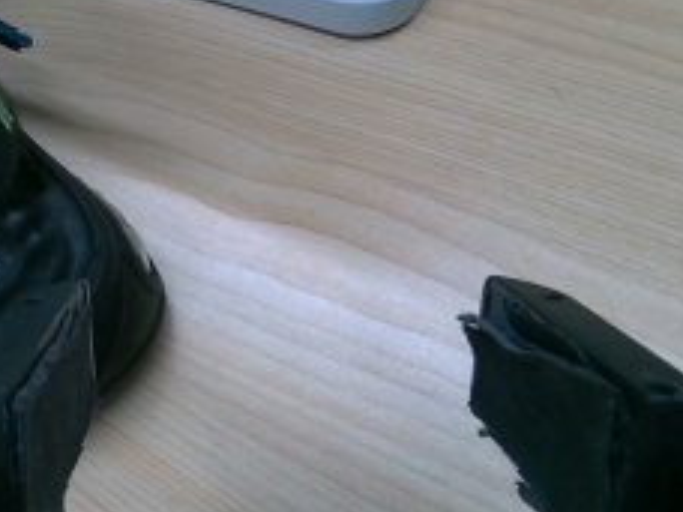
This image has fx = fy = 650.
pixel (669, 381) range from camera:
0.07 meters
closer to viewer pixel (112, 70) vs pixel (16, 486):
pixel (16, 486)
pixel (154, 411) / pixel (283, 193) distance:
0.08 meters
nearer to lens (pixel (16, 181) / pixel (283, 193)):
pixel (16, 181)
